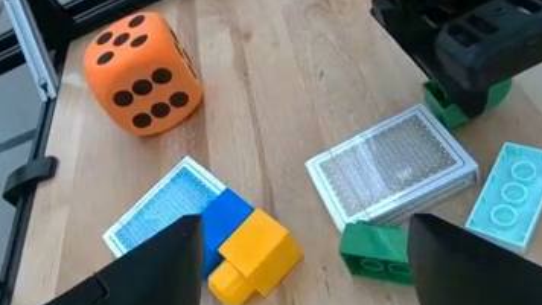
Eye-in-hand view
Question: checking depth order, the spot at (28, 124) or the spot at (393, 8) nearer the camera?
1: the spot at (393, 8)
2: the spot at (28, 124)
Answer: 1

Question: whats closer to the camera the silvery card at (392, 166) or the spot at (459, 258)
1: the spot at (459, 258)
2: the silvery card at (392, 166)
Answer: 1

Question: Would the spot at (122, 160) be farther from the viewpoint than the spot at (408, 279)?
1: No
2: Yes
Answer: 2

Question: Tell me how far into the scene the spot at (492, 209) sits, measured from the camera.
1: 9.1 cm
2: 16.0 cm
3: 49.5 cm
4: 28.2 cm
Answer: 4

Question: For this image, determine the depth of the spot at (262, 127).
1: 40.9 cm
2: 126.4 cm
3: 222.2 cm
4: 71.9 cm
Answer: 1

